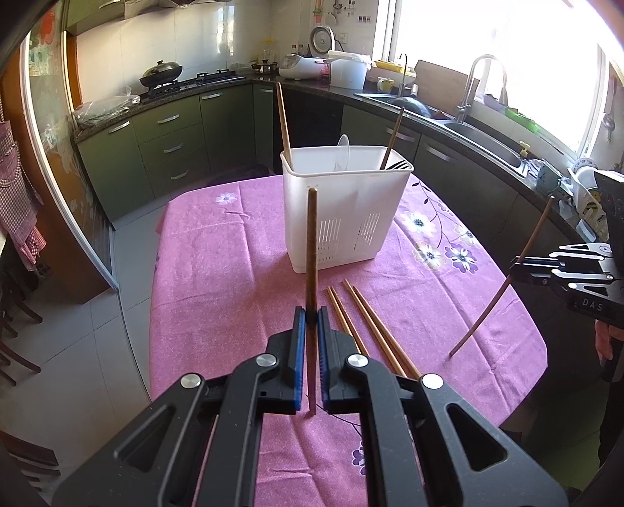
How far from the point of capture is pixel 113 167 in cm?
107.8

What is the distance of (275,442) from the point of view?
7.35 inches

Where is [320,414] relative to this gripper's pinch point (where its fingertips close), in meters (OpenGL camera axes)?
(0.012, -0.131, -0.080)

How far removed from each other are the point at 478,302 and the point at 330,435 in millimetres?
295

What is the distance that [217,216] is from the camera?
40.4 cm

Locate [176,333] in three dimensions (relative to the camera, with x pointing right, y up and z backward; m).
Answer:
(-0.167, -0.098, -0.256)

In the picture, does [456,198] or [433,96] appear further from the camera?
[433,96]

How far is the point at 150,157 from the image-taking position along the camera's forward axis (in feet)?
4.073

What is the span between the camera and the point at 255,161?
184.8 centimetres

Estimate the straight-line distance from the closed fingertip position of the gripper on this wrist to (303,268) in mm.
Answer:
192

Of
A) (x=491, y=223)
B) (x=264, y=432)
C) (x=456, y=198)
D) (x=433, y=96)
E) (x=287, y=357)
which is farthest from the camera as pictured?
(x=433, y=96)

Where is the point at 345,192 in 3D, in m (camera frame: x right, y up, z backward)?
(0.036, 0.064, -0.238)

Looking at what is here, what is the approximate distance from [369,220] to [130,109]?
1.609m

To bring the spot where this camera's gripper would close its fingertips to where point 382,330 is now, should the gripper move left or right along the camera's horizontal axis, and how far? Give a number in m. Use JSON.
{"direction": "right", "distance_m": 0.091}

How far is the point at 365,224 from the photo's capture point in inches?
11.32

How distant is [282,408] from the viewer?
0.212 feet

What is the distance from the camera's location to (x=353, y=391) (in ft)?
0.222

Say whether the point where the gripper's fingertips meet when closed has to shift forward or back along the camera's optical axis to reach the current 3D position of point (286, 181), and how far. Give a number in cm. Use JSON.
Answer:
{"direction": "forward", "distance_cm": 10.2}

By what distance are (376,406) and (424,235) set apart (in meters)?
0.405

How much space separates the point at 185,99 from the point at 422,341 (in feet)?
5.511

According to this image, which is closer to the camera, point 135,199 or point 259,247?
point 259,247

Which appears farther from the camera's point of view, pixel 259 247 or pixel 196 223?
pixel 196 223

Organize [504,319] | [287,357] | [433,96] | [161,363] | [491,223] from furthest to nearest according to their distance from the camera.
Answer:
1. [433,96]
2. [491,223]
3. [504,319]
4. [161,363]
5. [287,357]

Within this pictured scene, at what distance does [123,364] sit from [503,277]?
1398mm

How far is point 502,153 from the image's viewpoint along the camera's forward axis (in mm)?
757

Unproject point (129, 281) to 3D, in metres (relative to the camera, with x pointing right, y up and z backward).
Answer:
(-1.034, -0.151, -1.091)

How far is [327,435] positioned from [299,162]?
0.298 m
